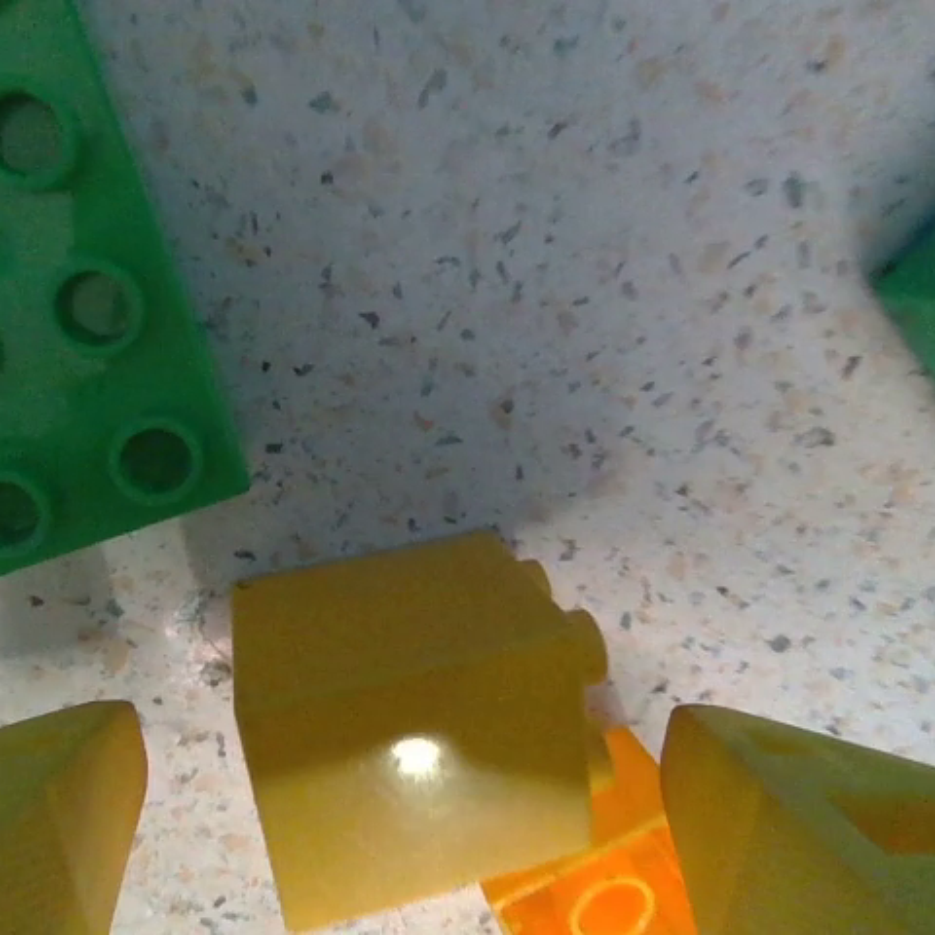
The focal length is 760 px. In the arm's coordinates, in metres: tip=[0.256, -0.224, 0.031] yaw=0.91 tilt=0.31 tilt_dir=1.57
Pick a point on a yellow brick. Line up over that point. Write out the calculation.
Yellow brick: at (410, 721)
Spot straight below the gripper: (399, 744)
Gap right in the picture ≈ -0.001 m
Gap up in the picture ≈ 0.009 m
Picture right, in the arm's axes = (cos(yaw), sin(yaw)) = (cos(0.91), sin(0.91)) = (0.614, 0.790)
Picture up, in the arm's axes = (-sin(yaw), cos(yaw)) = (-0.790, 0.614)
Move = gap right * picture right + gap up * picture up = -0.001 * (0.614, 0.790) + 0.009 * (-0.790, 0.614) = (-0.008, 0.005) m
Goal = tip + move = (0.256, -0.224) + (-0.008, 0.005) = (0.248, -0.219) m
Length of the move = sqrt((-0.008)^2 + 0.005^2) = 0.009 m
Lined up to begin with (within 0.02 m)? 0.009 < 0.02, so yes
